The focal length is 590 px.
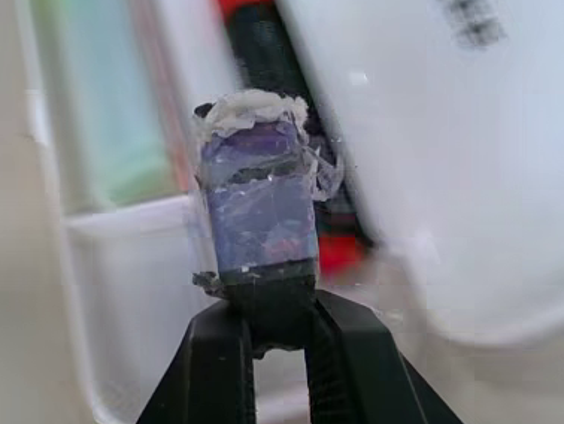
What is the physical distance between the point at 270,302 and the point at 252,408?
0.025 metres

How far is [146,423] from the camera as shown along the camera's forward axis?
0.066 metres

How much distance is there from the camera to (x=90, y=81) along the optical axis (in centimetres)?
20.0

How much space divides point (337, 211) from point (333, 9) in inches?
2.66

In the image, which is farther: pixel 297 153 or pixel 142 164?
pixel 142 164

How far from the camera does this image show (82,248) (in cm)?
17.5

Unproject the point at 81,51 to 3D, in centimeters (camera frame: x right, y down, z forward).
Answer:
(-7.1, -5.6, 20.6)

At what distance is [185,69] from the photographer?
21.0 cm

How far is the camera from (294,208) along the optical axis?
9.0cm

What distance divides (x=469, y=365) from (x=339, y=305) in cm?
9.7

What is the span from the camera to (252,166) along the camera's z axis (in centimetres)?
9.1

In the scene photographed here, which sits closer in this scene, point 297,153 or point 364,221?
point 297,153

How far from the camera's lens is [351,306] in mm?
91

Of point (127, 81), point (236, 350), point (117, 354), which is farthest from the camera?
point (127, 81)

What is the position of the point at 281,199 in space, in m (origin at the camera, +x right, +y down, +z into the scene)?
(0.000, -0.002, 0.090)

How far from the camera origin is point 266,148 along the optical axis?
9.1 cm

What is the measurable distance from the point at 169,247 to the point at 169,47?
79mm

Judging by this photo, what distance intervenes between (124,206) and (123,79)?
45 mm

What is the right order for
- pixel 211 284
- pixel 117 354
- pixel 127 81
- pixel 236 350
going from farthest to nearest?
pixel 127 81, pixel 117 354, pixel 211 284, pixel 236 350

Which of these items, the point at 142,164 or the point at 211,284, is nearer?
the point at 211,284

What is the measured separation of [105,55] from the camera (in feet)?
0.660

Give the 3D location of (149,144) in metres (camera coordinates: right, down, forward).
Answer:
(-0.042, -0.021, 0.184)
